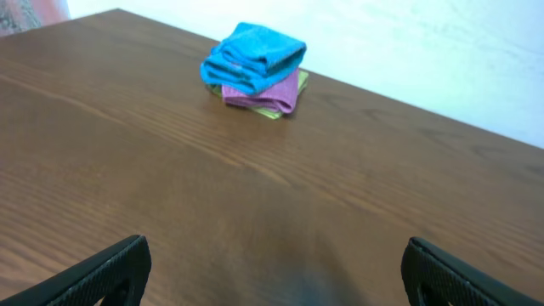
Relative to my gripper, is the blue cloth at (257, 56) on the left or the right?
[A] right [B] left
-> [B] left
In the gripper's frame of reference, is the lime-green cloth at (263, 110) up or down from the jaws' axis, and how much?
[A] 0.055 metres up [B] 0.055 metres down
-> [B] 0.055 metres down
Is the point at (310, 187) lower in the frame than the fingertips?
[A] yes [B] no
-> [B] no
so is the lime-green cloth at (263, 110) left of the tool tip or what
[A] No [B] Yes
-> [B] Yes
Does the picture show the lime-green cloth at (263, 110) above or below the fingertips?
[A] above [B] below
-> [A] above
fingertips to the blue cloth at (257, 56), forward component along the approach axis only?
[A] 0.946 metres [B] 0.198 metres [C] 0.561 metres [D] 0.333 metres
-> [D] 0.333 metres
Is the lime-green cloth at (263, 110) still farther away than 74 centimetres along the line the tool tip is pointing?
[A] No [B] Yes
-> [A] No
